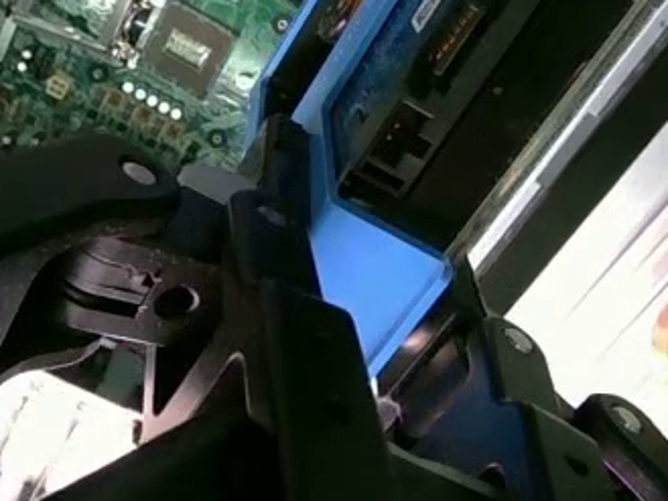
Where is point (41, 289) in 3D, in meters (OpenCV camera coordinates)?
(-0.038, 0.005, 0.102)

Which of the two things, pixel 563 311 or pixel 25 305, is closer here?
pixel 25 305

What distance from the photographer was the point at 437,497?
8.8 cm

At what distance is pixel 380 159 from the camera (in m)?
0.140

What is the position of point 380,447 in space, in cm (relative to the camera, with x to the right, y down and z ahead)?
(0.5, 2.0, 8.2)

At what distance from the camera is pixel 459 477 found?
9.4cm

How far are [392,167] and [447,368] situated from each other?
3.6 centimetres

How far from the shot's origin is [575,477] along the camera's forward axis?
0.095 m

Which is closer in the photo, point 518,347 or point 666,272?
point 518,347

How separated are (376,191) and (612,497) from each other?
0.217 feet

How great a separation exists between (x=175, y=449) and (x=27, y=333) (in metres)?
0.032

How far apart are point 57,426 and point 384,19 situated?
0.489 m

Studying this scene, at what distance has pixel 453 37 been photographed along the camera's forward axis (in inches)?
5.23

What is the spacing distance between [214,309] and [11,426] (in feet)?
1.698

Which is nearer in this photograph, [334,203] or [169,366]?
[169,366]

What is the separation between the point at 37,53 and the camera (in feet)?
1.414

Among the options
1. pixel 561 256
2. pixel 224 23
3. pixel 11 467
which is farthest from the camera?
pixel 11 467

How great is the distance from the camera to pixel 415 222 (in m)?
0.142

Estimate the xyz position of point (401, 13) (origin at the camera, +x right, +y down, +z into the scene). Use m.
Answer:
(0.012, -0.045, 0.152)

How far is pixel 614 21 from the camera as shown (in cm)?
12.9

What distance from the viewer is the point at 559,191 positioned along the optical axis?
0.309 meters

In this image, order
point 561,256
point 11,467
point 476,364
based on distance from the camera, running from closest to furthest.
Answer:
1. point 476,364
2. point 561,256
3. point 11,467

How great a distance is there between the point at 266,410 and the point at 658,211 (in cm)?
47.7
